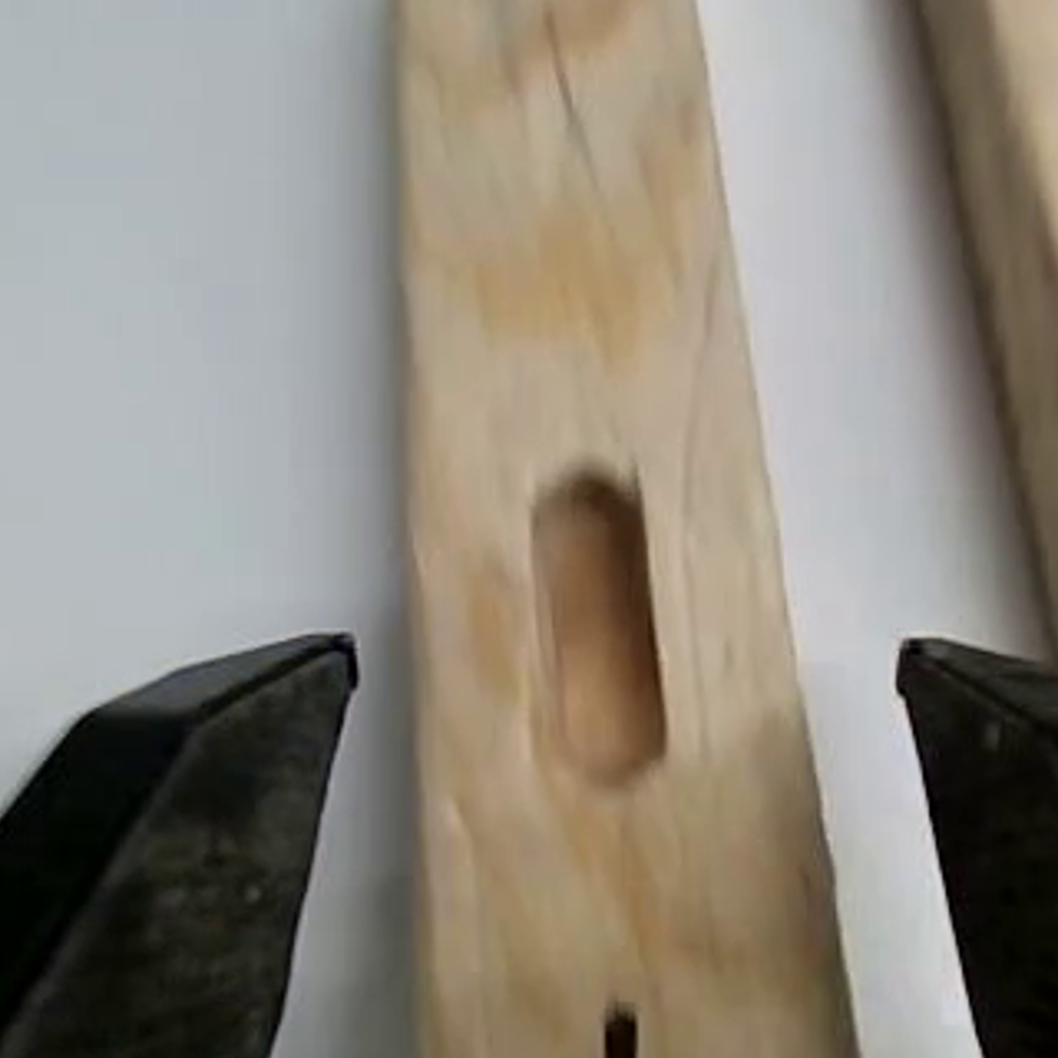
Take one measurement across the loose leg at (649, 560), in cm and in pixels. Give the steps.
Actual size ≈ 3.6 cm
Opposite edges: (410, 598), (779, 540)
Size in pixels = √((779 − 410)² + (598 − 540)²) = 374 px
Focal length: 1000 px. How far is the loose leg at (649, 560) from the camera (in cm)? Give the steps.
Depth = focal length × actual size / size in pixels = 1000 × 3.6 / 374 = 9.6 cm
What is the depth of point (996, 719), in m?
0.074
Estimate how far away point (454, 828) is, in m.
0.089
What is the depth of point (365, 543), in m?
0.121
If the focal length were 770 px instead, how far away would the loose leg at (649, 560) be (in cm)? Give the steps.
Depth = focal length × actual size / size in pixels = 770 × 3.6 / 374 = 7.4 cm
